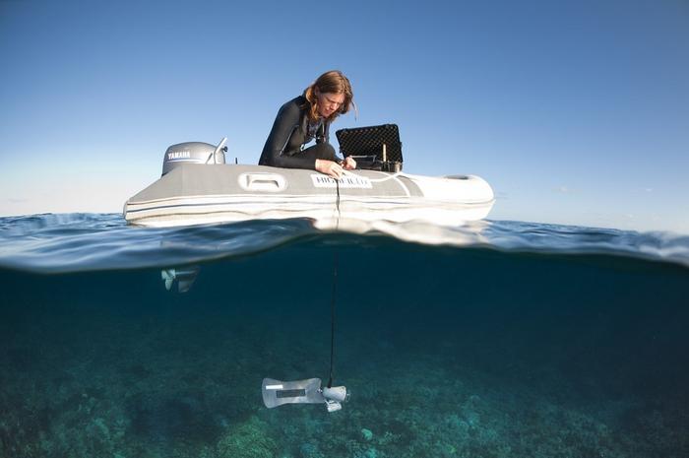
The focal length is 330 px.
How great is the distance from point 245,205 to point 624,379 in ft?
39.2

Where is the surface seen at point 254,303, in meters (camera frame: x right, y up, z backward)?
(-6.54, -5.43, -24.06)

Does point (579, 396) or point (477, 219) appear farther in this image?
point (579, 396)

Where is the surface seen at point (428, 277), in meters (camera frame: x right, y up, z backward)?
(3.24, -1.86, -12.78)

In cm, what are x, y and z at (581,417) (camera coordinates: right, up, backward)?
(484, -385, -678)

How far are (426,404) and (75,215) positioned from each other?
37.4 feet

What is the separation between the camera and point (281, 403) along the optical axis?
3.24 meters

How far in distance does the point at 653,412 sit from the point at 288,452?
7.38m

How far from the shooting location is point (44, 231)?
5.95m

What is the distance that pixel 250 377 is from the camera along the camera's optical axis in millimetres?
6887

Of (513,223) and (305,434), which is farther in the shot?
(513,223)

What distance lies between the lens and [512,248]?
599 centimetres

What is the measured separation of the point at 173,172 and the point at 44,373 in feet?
21.9

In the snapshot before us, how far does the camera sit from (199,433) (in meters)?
5.43

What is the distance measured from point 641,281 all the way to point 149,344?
41.2 feet

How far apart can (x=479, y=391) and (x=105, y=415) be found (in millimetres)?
7538

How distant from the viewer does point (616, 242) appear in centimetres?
555

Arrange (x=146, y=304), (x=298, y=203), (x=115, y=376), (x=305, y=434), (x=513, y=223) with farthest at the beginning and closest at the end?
(x=146, y=304), (x=513, y=223), (x=115, y=376), (x=305, y=434), (x=298, y=203)

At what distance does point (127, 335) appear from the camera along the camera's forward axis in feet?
31.9

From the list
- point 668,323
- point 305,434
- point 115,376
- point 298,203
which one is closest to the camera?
point 298,203

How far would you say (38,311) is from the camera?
32.6ft

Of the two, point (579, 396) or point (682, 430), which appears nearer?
point (682, 430)

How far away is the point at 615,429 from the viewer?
6383mm
